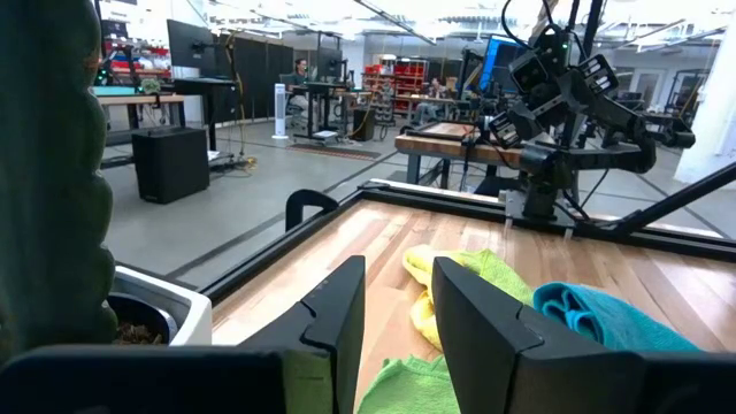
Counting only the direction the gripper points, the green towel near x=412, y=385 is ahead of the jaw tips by 14 cm.
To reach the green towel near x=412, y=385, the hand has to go right.
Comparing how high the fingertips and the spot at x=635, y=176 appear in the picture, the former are lower.
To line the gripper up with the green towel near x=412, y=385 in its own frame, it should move 2 cm to the right and 19 cm down.
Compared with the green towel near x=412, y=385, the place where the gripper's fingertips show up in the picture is higher.
